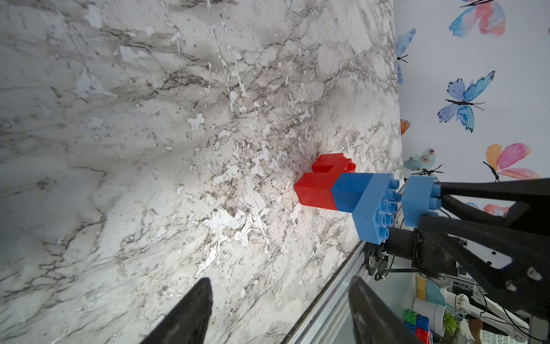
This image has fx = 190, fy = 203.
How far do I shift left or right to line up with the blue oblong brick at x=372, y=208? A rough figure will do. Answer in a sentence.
Centering the tool tip on the blue oblong brick at x=372, y=208 calls for a sideways translation of 8 cm to the right.
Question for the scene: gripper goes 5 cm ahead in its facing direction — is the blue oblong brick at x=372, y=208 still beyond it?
Yes
